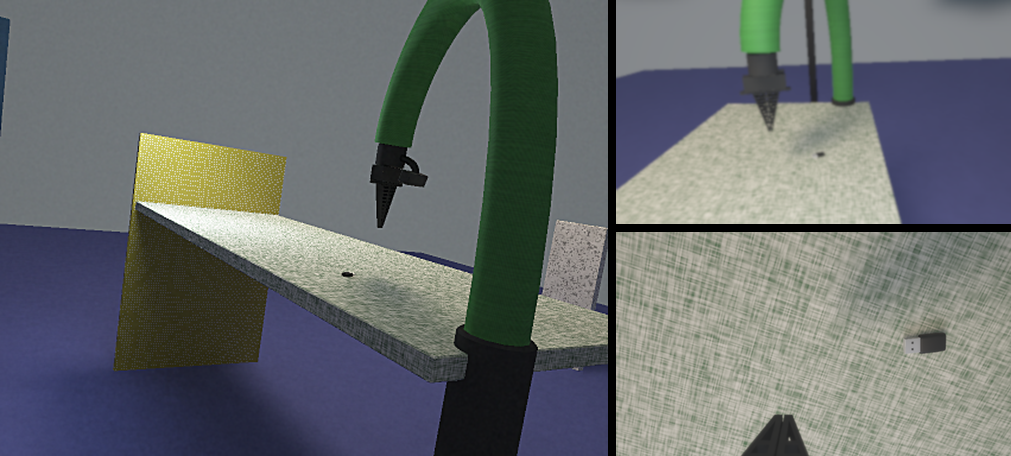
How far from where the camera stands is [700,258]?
0.557 feet

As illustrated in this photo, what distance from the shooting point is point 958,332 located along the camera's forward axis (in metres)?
0.187

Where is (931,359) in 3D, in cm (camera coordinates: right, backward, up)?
(9.8, -19.2, -1.3)

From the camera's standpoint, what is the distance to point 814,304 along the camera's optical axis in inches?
7.06

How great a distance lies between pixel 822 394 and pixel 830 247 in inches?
4.70

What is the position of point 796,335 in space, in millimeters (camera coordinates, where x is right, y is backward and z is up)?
(-14, -185, 7)

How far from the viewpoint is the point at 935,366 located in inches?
7.62

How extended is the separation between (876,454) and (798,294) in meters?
0.163

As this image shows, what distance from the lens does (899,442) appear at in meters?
0.212

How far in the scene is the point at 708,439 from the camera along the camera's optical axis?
209 mm

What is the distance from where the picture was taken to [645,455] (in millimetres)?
212

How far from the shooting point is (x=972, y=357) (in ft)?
0.630

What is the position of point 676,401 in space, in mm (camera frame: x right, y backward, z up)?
(-122, -199, -51)

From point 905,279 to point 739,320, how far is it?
133mm

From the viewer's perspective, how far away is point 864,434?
0.209m

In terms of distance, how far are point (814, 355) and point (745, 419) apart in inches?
3.42

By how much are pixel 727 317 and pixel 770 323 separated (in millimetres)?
35
